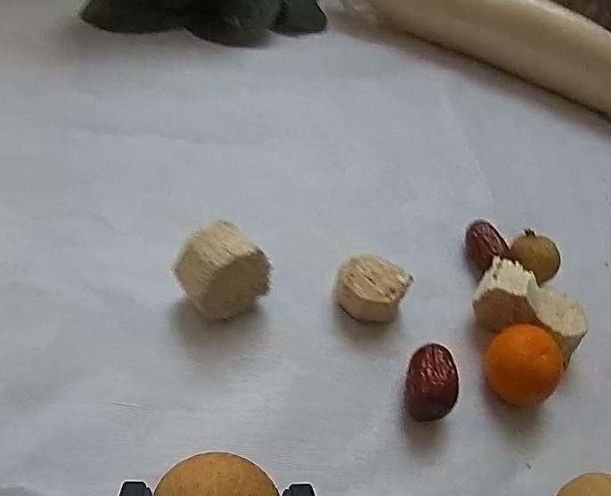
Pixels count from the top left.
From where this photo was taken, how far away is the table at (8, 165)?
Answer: About 8.9 in
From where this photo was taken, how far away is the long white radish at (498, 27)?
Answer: About 14.4 in
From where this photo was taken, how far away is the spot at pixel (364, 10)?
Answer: About 14.6 in
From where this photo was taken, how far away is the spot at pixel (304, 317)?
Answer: About 8.1 in
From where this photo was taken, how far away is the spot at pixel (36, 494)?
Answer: About 5.5 in
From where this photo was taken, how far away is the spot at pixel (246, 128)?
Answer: About 10.7 in
